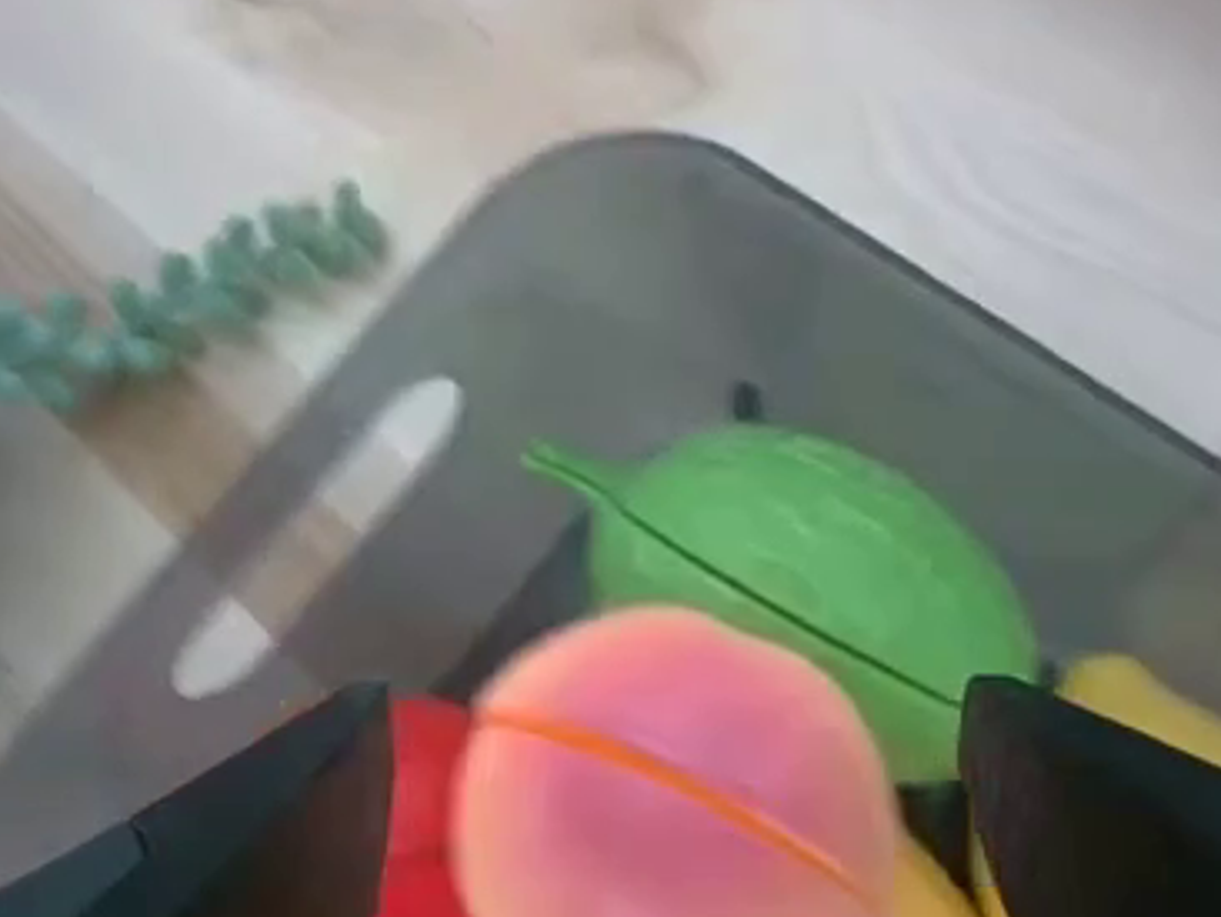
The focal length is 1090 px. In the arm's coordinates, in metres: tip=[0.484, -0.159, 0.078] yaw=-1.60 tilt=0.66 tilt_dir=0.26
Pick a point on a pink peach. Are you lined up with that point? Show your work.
Pink peach: at (668, 835)
Going straight down, the gripper lands at: (693, 727)
Gap right in the image ~ -0.003 m
Gap up in the image ~ -0.011 m
Image right, in the arm's axes = (cos(yaw), sin(yaw)) = (cos(-1.60), sin(-1.60)) = (-0.029, -1.000)
Image up, in the arm's axes = (-sin(yaw), cos(yaw)) = (1.000, -0.029)
Move = gap right * image right + gap up * image up = -0.003 * (-0.029, -1.000) + (-0.011) * (1.000, -0.029) = (-0.011, 0.003) m
Target = tip + move = (0.484, -0.159) + (-0.011, 0.003) = (0.473, -0.156) m
Distance to move = sqrt((-0.011)**2 + 0.003**2) = 0.011 m
Lined up (within 0.02 m)? 0.011 < 0.02, so yes
